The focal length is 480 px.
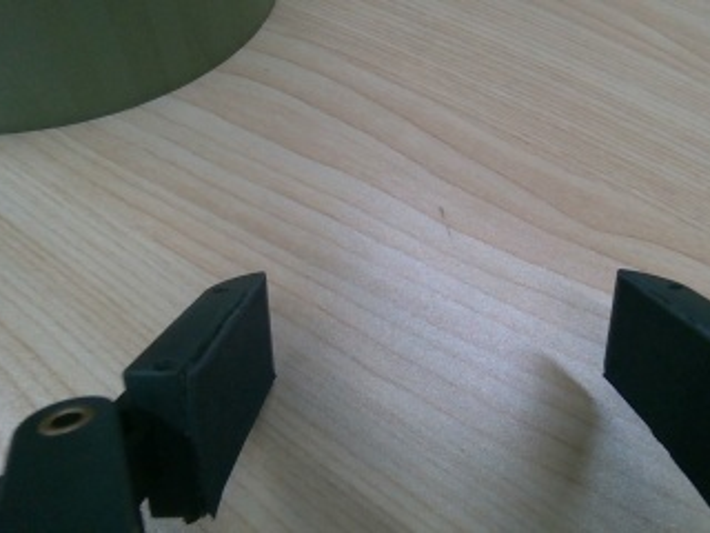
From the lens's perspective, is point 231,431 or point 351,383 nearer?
point 231,431

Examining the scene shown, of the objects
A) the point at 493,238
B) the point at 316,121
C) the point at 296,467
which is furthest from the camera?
the point at 316,121

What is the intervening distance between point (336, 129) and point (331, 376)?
7.4 centimetres

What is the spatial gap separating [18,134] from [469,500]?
14.7 cm

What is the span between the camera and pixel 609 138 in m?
0.14

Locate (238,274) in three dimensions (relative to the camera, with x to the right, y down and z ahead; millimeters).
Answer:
(-27, 2, 118)

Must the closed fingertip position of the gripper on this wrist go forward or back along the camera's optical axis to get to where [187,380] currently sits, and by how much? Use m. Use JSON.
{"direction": "back", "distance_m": 0.050}

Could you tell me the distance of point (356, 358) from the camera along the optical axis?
0.351 ft

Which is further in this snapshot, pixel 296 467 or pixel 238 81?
pixel 238 81

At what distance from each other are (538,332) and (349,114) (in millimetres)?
84

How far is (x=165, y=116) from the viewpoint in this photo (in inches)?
5.67

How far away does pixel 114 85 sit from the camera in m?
0.14

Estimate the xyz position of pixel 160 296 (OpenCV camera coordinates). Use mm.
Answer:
(-44, 7, 114)

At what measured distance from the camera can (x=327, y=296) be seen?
0.377ft

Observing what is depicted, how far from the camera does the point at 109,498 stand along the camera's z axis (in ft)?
0.16

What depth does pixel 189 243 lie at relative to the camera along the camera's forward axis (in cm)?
12.2

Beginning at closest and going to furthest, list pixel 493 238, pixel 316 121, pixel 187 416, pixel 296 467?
pixel 187 416
pixel 296 467
pixel 493 238
pixel 316 121

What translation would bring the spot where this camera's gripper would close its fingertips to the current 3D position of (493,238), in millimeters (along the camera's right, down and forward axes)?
(17, -14, 13)

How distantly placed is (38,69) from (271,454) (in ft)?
0.35

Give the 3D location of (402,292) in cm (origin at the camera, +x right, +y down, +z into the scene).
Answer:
(1.2, 0.6, 11.6)

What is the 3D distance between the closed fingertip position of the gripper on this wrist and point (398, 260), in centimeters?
1.4

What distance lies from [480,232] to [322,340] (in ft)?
0.17

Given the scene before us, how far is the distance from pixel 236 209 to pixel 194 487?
0.251 feet

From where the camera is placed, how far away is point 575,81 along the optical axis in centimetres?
15.9

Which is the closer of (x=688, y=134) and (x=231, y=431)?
(x=231, y=431)

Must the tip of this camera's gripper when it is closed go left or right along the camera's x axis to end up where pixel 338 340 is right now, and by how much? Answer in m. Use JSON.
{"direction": "left", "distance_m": 0.023}

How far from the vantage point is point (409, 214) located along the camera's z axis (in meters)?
0.13
